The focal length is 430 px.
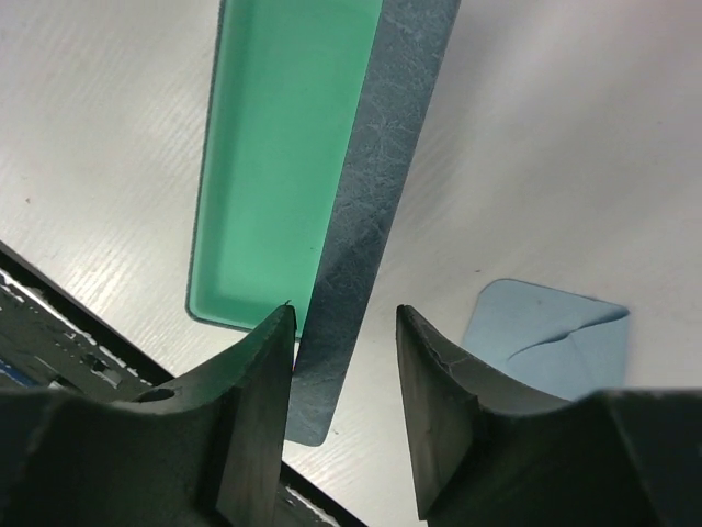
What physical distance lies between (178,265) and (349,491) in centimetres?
18.0

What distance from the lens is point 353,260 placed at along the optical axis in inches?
4.82

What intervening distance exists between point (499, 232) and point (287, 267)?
0.101 metres

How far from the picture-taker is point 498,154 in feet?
0.603

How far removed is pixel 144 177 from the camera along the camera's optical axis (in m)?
0.206

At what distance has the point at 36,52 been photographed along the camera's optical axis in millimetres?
188

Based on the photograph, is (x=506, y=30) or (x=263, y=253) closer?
(x=506, y=30)

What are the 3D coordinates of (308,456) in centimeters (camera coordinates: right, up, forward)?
(-2.6, -12.0, 26.7)

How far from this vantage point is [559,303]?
20.7 centimetres

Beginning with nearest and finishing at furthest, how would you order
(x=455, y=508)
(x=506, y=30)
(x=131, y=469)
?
(x=131, y=469) < (x=455, y=508) < (x=506, y=30)

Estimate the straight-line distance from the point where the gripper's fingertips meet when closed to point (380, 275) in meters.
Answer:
0.066

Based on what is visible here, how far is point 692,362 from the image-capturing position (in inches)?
8.36

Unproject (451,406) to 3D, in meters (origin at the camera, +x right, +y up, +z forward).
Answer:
(0.017, -0.023, 0.070)

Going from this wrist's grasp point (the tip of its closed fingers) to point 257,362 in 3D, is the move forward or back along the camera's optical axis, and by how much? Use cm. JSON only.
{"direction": "back", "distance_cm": 5.7}

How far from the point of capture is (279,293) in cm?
21.1

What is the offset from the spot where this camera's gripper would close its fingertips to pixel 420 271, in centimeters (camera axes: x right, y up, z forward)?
(3.6, 1.4, 6.0)

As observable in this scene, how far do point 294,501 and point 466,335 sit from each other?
168 mm

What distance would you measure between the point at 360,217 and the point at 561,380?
0.548 ft

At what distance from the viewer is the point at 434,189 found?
0.633 ft

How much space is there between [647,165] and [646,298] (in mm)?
64

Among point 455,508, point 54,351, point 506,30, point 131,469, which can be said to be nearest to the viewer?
point 131,469

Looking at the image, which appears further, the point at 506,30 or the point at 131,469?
the point at 506,30

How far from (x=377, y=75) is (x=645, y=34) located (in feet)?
0.420

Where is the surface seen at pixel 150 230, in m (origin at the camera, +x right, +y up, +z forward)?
(-0.102, 0.018, 0.217)

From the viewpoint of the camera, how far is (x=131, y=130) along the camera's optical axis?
19.7cm

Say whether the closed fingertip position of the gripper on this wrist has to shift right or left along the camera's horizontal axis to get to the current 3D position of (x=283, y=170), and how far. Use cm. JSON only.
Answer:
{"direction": "left", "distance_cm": 2.8}

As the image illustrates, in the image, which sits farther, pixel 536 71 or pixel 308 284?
pixel 308 284
